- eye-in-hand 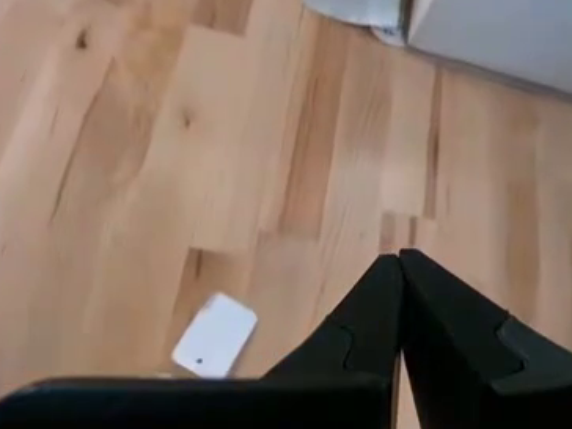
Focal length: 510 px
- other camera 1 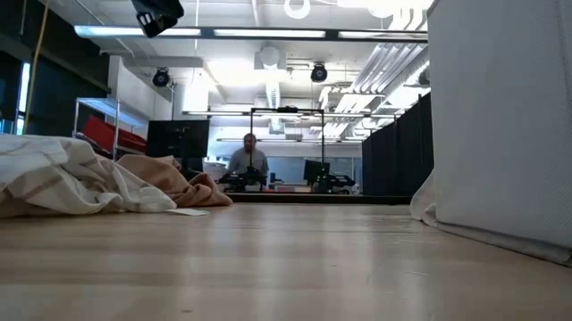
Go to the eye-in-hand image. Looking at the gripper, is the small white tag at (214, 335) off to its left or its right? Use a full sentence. The side of the gripper that the small white tag at (214, 335) is on is the left.
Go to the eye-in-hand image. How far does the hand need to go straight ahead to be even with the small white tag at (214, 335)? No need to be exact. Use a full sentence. The axial distance from the jaws to the small white tag at (214, 335) is 18 centimeters.
